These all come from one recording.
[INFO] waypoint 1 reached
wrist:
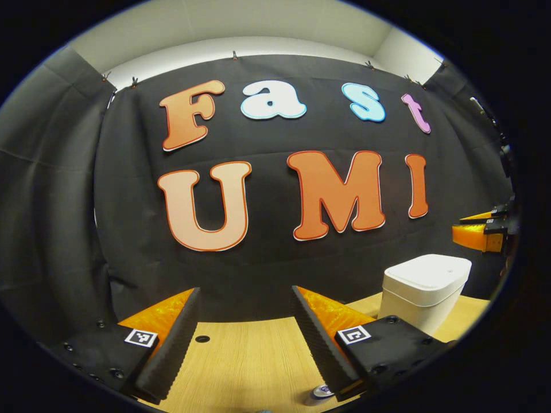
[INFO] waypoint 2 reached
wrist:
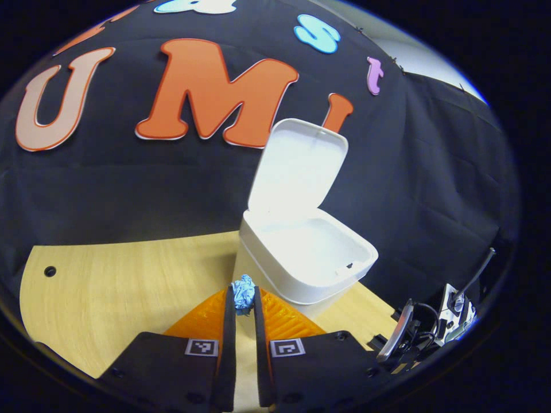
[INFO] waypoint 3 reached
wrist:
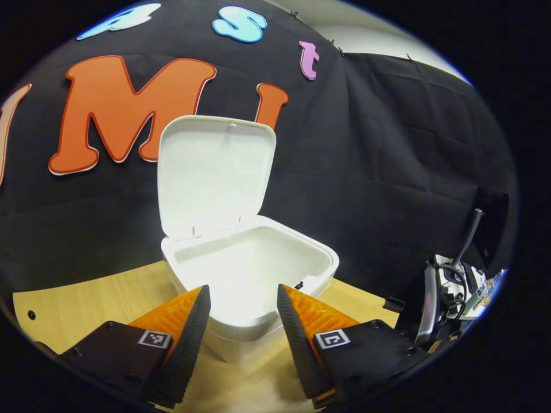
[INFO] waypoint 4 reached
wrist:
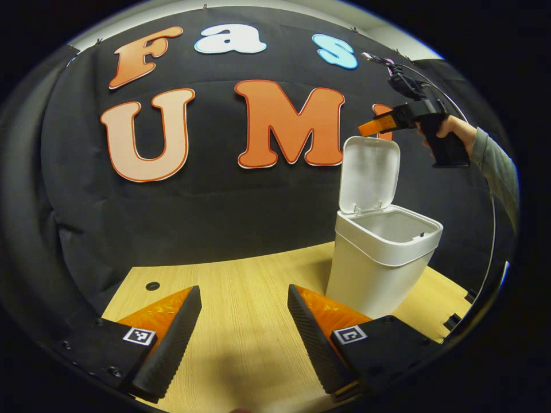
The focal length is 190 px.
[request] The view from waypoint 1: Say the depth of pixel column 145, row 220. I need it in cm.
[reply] 45.6
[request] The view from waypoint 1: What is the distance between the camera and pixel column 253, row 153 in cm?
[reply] 50.3
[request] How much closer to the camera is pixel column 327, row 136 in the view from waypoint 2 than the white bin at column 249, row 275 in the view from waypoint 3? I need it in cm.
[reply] 6.4
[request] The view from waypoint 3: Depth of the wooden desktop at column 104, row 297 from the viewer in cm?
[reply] 28.4
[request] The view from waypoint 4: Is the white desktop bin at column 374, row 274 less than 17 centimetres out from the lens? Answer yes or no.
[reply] No.
